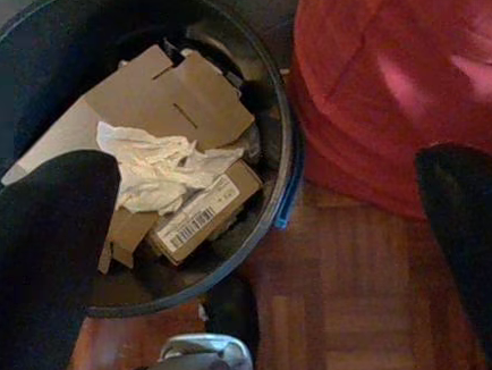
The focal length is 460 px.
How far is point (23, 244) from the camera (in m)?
0.07
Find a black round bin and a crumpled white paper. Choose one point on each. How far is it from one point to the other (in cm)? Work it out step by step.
Black round bin: at (119, 140), depth ≈ 48.8 cm
Crumpled white paper: at (160, 166), depth ≈ 48.8 cm
Gap in the image plane ≈ 5.2 cm
Depth gap = 48.8 − 48.8 = 0.0 cm
Distance = √(gap in the image plane² + depth gap²) = √(5.2² + 0.0²) = 5.2 cm
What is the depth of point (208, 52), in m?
0.48
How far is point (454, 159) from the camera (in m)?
0.09
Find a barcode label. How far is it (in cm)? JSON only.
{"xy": [198, 218], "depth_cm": 46.4}
